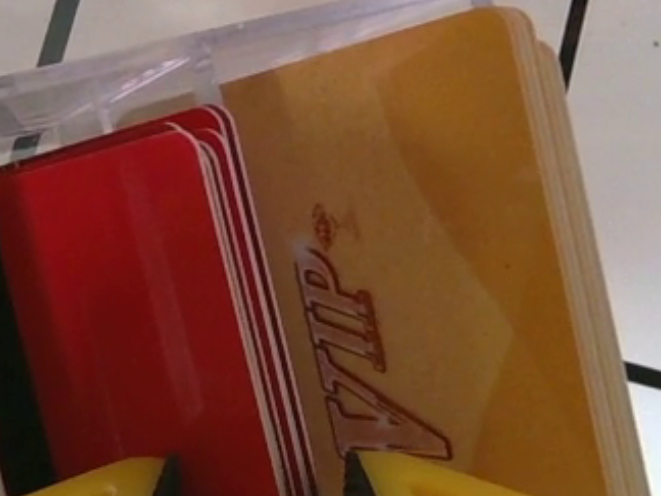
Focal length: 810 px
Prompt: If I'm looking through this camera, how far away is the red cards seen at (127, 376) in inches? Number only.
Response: 3.5

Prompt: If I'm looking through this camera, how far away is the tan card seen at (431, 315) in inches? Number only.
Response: 3.7

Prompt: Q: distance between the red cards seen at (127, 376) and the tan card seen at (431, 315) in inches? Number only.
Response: 1.4

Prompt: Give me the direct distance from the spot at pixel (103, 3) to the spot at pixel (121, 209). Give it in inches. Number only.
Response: 2.7

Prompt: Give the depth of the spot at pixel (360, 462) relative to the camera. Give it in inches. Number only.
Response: 3.5

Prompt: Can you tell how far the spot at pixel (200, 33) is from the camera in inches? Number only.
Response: 5.8

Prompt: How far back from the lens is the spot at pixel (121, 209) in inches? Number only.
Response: 3.4

